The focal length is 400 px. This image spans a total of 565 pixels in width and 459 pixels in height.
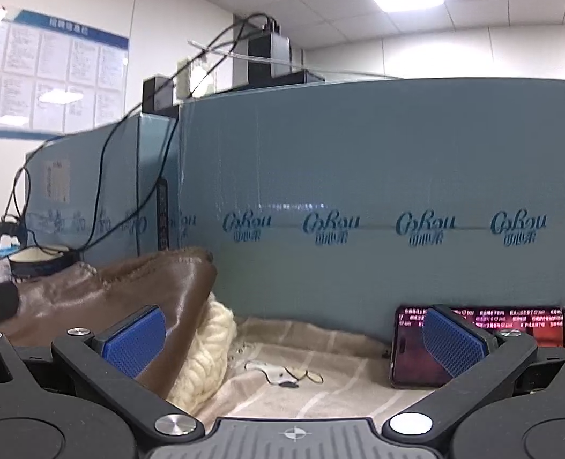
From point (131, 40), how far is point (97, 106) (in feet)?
1.82

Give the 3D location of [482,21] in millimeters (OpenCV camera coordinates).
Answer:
(1873, -1954, 3080)

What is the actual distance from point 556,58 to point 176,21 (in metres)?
3.35

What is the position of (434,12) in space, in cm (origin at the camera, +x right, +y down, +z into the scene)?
(136.0, -195.8, 305.5)

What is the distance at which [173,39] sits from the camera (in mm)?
2719

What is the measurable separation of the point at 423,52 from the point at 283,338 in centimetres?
387.1

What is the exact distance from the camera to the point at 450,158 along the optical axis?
325 millimetres

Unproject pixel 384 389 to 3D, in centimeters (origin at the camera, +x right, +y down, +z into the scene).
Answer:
(8.3, 13.3, 30.6)

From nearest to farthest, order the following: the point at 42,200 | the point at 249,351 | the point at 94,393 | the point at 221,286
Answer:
the point at 94,393 → the point at 249,351 → the point at 221,286 → the point at 42,200

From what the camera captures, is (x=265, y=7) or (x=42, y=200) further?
(x=265, y=7)

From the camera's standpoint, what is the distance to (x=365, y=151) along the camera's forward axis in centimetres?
35.2

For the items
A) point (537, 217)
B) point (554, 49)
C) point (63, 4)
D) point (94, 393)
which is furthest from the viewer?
point (554, 49)

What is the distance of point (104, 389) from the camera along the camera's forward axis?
0.07m

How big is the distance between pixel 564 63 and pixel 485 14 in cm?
88.3

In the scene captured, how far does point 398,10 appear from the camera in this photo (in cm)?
309.3

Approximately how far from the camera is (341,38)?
3.85 metres

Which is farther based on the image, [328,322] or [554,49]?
[554,49]

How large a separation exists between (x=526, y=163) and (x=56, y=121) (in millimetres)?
2380

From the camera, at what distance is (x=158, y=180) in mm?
492

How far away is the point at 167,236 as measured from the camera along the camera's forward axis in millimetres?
510

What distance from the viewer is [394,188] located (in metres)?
0.34

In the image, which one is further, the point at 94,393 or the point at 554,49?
the point at 554,49

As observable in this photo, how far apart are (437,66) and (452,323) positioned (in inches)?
155.61
